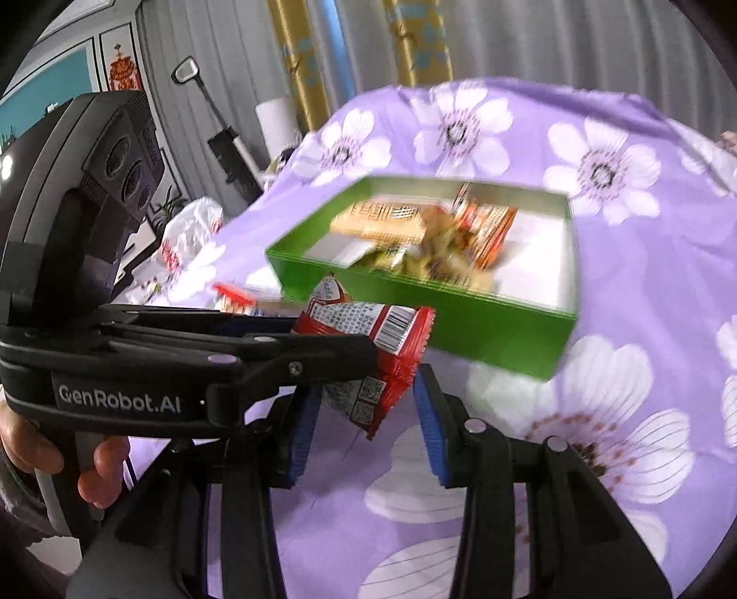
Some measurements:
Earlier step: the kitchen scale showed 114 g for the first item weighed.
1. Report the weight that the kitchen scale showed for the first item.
The kitchen scale showed 114 g for the first item.
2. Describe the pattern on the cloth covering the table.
The cloth has large white flowers on a purple background.
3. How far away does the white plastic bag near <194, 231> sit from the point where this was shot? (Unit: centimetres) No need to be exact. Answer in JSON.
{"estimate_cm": 74}
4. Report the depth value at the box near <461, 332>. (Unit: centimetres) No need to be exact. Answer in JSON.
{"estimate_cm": 19}
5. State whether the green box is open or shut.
Open at the top
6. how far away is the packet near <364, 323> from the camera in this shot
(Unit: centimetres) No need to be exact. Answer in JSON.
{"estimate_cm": 12}
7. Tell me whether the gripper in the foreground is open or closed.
The gripper is open, with a gap between its jaws.
